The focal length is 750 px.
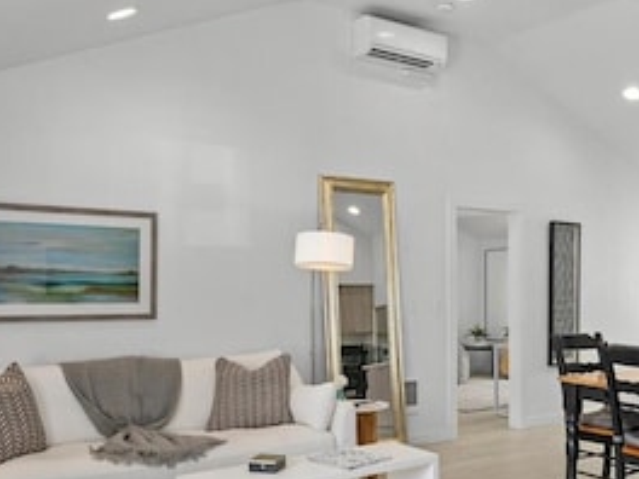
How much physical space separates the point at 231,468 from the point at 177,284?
5.59 feet

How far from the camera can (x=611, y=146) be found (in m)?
7.36

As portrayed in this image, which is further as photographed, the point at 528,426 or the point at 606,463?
the point at 528,426

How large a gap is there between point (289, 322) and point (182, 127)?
1.51 meters

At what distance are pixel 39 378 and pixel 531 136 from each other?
464 cm

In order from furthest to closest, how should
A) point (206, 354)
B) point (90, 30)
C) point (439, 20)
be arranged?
point (439, 20), point (206, 354), point (90, 30)

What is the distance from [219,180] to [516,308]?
304 centimetres

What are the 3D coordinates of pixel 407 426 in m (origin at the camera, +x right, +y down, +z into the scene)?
(0.70, 1.49, 5.81)

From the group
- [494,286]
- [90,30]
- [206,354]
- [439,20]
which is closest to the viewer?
[90,30]

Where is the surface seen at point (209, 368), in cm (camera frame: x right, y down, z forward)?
(-68, 82, 467)

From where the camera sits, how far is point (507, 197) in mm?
6593

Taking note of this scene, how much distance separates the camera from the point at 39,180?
4589 mm

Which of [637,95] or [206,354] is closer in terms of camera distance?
[206,354]

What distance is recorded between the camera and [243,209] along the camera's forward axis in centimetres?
524

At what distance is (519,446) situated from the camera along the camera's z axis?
577 centimetres

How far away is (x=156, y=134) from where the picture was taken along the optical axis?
497 cm

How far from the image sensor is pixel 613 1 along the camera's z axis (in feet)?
18.0

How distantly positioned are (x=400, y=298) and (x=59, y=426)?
8.97 feet

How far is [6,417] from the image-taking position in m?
3.74

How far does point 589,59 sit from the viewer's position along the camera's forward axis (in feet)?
20.4

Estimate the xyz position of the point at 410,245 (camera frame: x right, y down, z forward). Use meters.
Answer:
(0.73, 0.06, 5.98)

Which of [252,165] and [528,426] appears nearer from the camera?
[252,165]

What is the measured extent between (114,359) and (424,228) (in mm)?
2726
